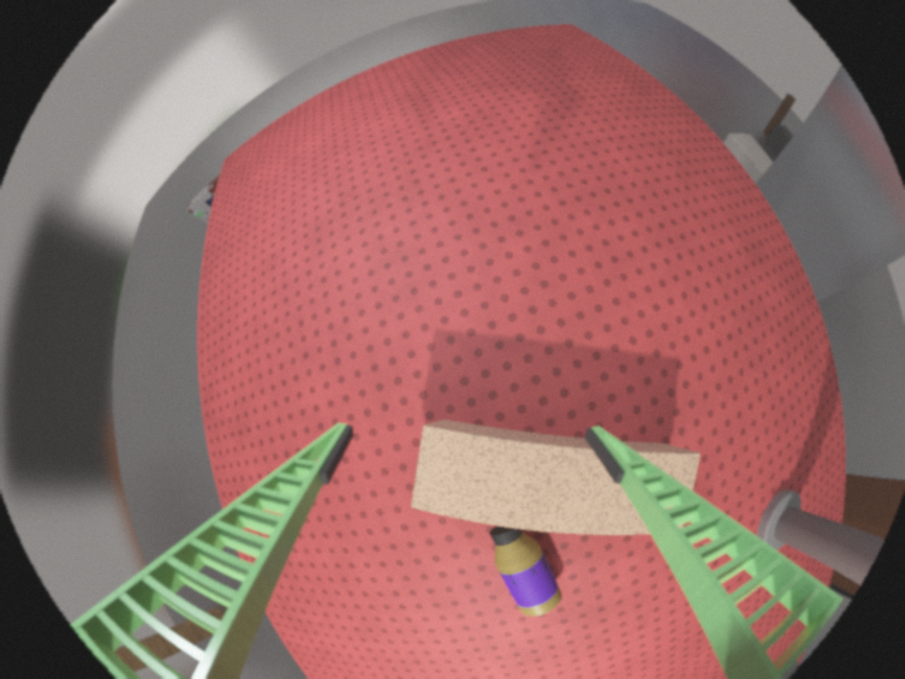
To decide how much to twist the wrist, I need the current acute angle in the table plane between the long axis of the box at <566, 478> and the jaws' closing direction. about 7 degrees
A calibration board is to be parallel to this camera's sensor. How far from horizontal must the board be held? about 16 degrees
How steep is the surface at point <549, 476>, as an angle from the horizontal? about 0 degrees
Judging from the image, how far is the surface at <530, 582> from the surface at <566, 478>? about 121 millimeters
